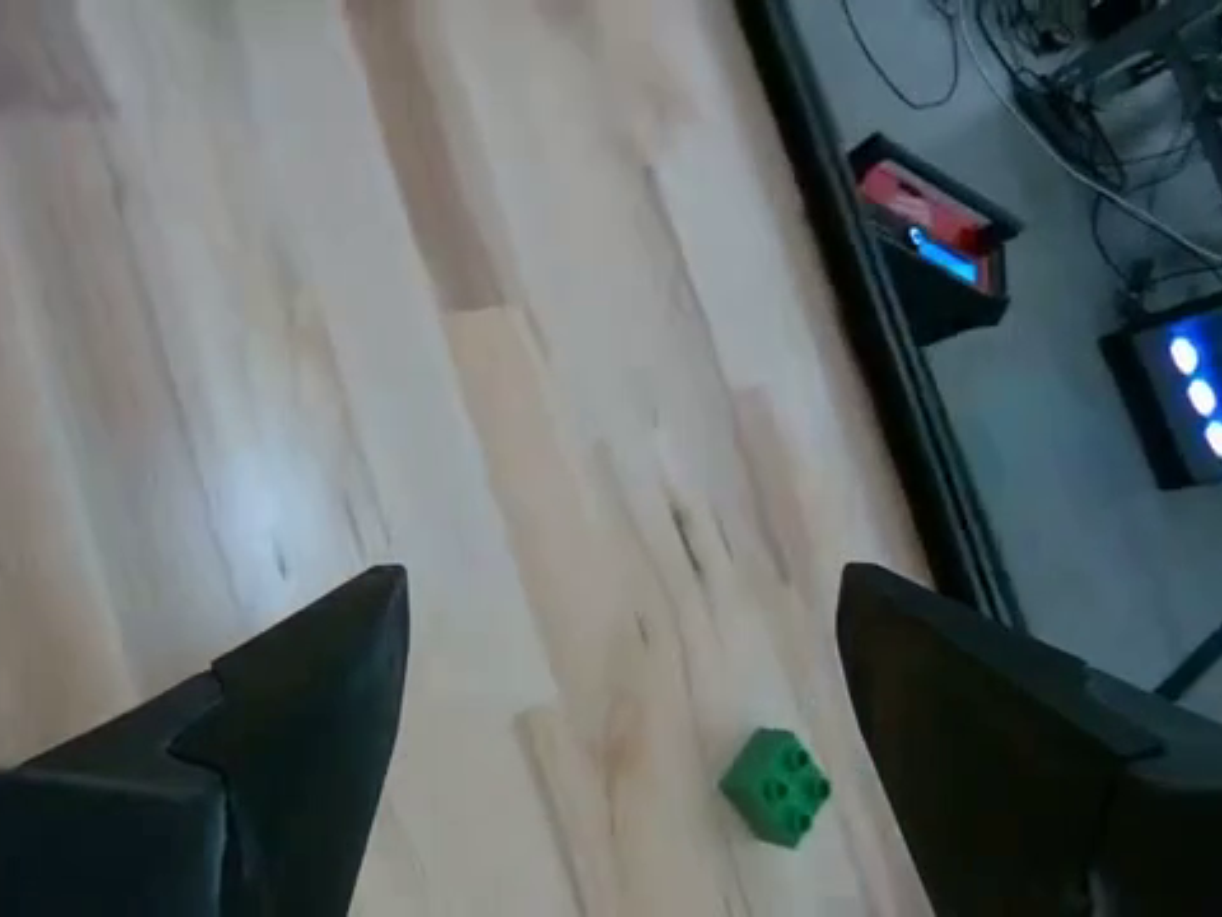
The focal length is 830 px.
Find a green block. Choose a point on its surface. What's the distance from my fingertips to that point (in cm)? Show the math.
Where the fingertips would meet: at (618, 605), depth ≈ 10.9 cm
Green block: at (777, 783), depth ≈ 31.8 cm
Ahead = object depth - fingertip depth = 31.8 - 10.9 = 20.9 cm
Right of the fingertips ≈ 8.2 cm
Down from the fingertips ≈ 10.5 cm
Straight-line distance = √(ahead² + right² + down²) = √(20.9² + 8.2² + 10.5²) = 24.8 cm
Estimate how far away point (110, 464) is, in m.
0.25
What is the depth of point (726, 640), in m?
0.35
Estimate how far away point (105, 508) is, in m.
0.24
